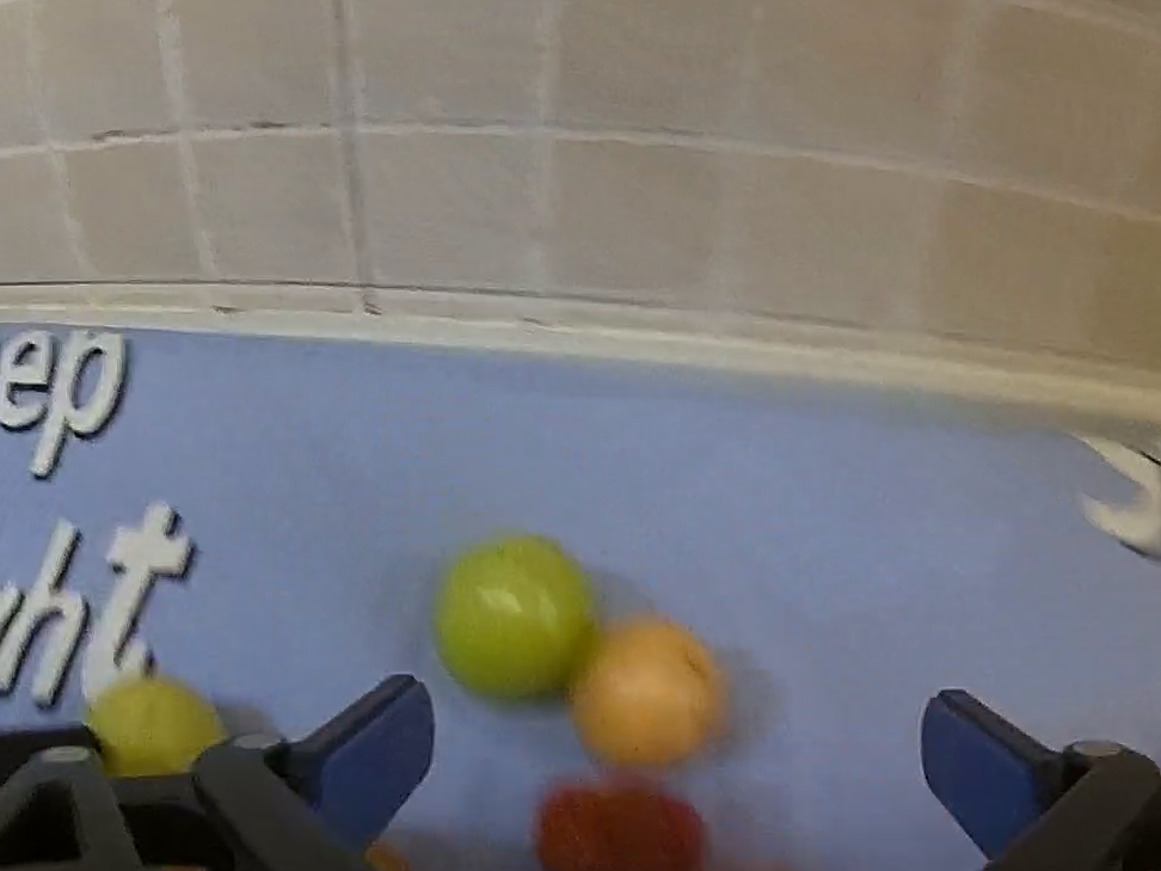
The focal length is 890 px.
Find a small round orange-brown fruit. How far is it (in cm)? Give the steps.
Pixel: (647, 695)
Edge pixels: (577, 729), (714, 661)
Size in the image = √((714 - 577)² + (729 - 661)²) = 153 px
True size ≈ 4.3 cm
Depth = focal length · true size / size in the image = 890 · 4.3 / 153 = 25.0 cm
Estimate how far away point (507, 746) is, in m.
0.249
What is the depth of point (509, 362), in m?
0.359
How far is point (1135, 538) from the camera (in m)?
0.323
